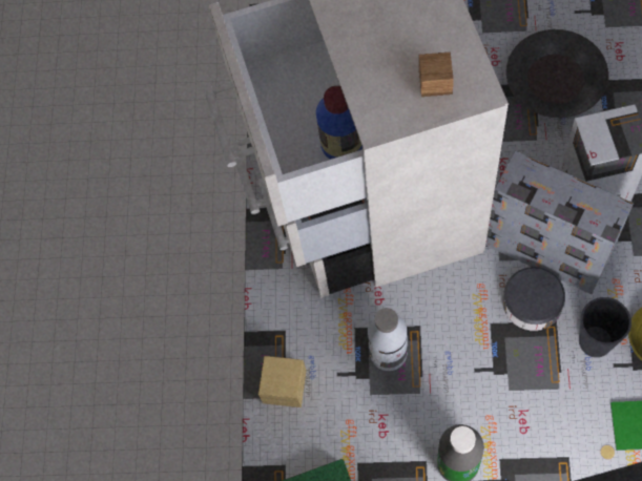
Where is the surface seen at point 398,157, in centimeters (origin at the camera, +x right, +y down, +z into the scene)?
(8.7, -9.3, 129.7)

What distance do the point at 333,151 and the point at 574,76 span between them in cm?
54.9

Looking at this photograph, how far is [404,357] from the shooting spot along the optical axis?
5.231ft

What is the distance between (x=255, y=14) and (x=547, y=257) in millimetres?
536

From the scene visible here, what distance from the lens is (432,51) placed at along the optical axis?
51.01 inches

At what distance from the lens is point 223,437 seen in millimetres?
2542

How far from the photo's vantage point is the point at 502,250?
5.439ft

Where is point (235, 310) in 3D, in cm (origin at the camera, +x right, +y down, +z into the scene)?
(-19.4, 15.9, 265.0)

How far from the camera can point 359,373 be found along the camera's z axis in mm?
1617

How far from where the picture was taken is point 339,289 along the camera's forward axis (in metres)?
1.653

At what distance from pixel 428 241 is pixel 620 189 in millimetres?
280

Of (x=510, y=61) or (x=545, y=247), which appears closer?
(x=545, y=247)

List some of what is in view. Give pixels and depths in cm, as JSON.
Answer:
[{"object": "cube", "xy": [436, 74], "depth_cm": 124.6}, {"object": "plate", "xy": [557, 74], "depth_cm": 176.7}, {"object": "can", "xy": [534, 298], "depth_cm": 160.3}, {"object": "box", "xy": [608, 150], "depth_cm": 149.9}]

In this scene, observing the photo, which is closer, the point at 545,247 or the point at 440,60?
the point at 440,60

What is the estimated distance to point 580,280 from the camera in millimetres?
1612

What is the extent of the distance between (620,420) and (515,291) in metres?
0.223

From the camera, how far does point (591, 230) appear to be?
1.463m

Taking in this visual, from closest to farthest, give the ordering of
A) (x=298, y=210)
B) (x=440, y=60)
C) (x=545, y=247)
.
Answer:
(x=440, y=60)
(x=298, y=210)
(x=545, y=247)
